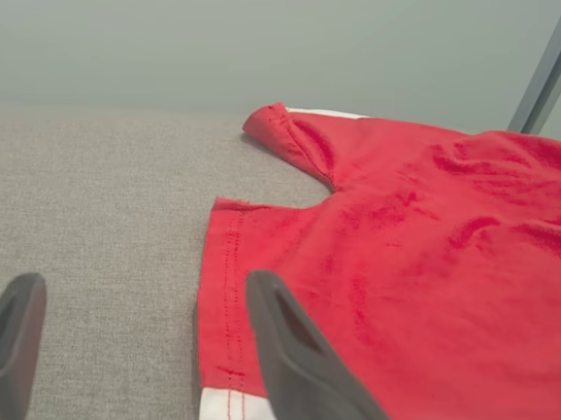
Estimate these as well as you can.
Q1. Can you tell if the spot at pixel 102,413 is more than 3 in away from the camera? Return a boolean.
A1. True

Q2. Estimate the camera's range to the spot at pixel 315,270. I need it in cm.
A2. 26.3 cm

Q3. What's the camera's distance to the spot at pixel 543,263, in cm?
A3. 31.4 cm

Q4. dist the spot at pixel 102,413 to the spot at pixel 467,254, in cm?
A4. 21.7 cm

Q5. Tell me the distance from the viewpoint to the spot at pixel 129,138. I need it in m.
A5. 0.389 m

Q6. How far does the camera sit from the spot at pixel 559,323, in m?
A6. 0.279 m

